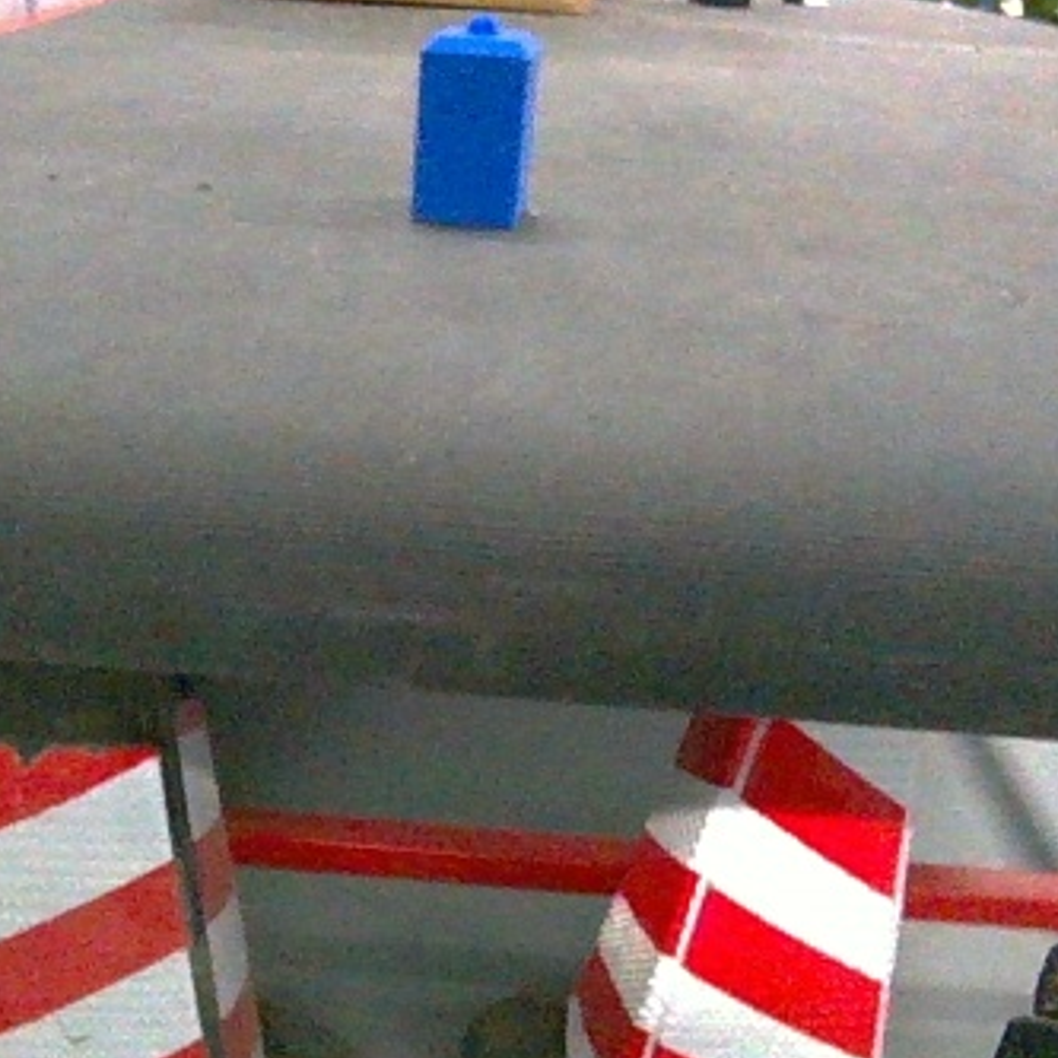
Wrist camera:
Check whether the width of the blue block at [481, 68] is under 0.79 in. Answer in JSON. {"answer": false}
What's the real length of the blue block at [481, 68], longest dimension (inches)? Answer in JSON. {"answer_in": 3.3}
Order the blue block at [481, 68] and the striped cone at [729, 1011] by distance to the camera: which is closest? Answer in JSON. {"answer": "blue block"}
